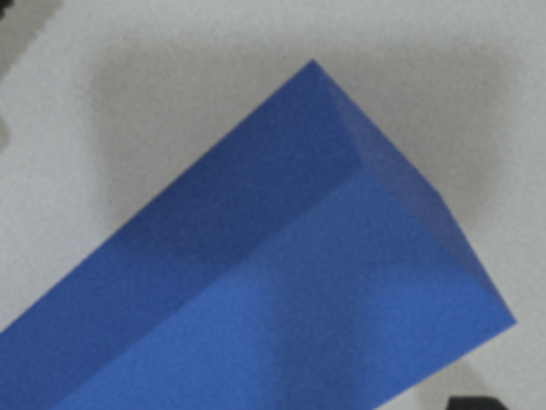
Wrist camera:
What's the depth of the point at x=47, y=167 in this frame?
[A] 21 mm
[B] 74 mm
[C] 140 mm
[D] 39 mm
[C]
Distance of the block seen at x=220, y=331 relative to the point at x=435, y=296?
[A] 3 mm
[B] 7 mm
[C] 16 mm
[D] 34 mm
[D]
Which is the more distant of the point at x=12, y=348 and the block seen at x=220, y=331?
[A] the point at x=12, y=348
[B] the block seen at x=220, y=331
[A]
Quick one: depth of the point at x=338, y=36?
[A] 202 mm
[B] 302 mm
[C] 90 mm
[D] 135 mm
[D]
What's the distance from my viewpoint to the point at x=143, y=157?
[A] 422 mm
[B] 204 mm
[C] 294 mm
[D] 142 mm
[D]
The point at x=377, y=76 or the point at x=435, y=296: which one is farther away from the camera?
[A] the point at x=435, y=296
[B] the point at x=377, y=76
[B]
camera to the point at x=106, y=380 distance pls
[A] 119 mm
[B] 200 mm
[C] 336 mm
[A]
